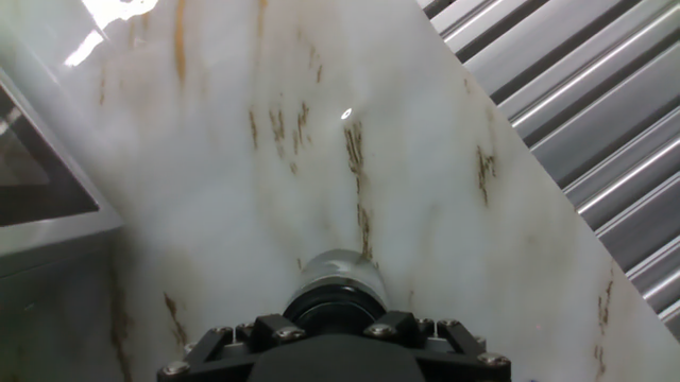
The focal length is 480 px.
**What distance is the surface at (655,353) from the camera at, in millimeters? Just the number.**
357

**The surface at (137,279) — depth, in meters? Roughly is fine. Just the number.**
0.36

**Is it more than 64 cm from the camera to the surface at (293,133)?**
no

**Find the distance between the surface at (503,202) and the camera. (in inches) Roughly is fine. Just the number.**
14

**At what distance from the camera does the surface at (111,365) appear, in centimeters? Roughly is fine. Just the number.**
37

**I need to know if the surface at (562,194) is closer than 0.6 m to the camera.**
yes

